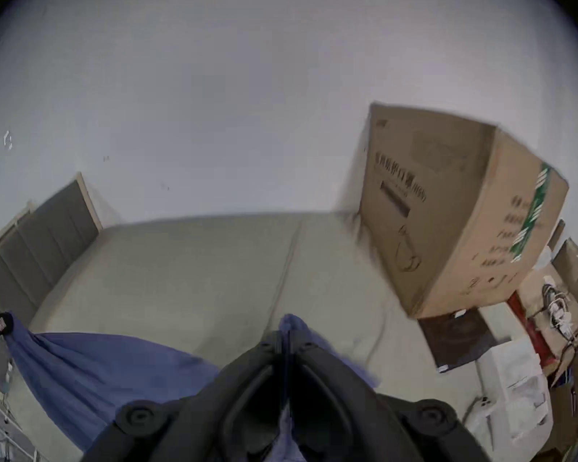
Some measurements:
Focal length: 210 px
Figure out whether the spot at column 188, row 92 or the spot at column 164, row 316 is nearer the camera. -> The spot at column 164, row 316
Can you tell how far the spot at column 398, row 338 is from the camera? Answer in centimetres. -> 41.5 cm
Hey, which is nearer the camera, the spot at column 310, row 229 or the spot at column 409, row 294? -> The spot at column 409, row 294
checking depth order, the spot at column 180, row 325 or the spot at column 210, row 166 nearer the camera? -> The spot at column 180, row 325
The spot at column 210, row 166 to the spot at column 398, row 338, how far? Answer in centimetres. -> 91.6 cm
